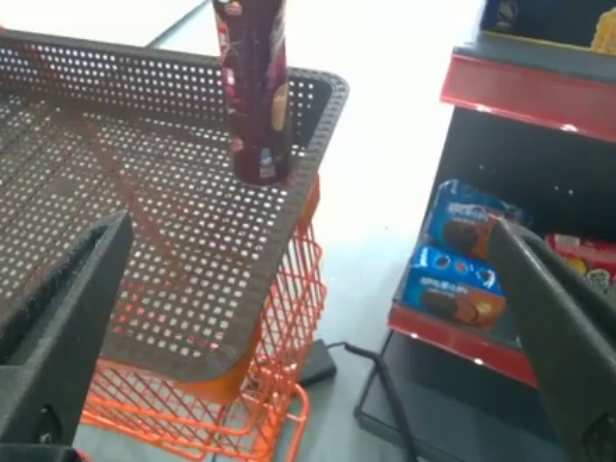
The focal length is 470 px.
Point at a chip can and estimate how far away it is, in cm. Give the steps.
Location: (254, 86)
Opposite edges: (225, 93), (287, 91)
Apparent size = sqrt((287 - 225)^2 + (93 - 91)^2) = 62 px
True size ≈ 5.5 cm
Depth = focal length * true size / apparent size = 470 * 5.5 / 62 = 41.7 cm
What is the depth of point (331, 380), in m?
1.092
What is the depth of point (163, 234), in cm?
45.1
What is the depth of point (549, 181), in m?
0.715
